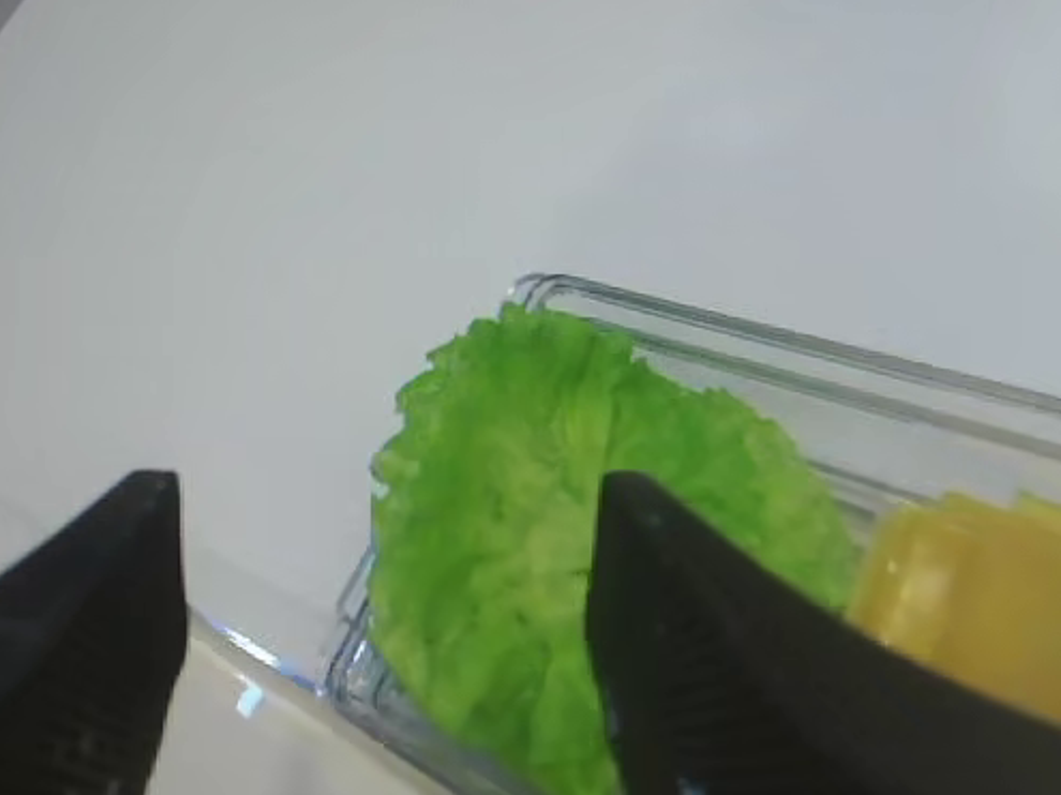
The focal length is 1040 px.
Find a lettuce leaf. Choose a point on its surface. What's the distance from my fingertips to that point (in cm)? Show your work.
Where the fingertips would meet: at (385, 548), depth ~ 12.2 cm
Lettuce leaf: at (539, 403), depth ~ 29.2 cm
Ahead = object depth - fingertip depth = 29.2 - 12.2 = 17.0 cm
Right of the fingertips ~ 4.2 cm
Down from the fingertips ~ -0.6 cm
Straight-line distance = sqrt(ahead**2 + right**2 + down**2) = sqrt(17.0**2 + 4.2**2 + (-0.6)**2) = 17.5 cm
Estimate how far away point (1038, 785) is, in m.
0.057
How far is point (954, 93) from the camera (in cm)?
35.6
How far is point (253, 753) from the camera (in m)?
0.357
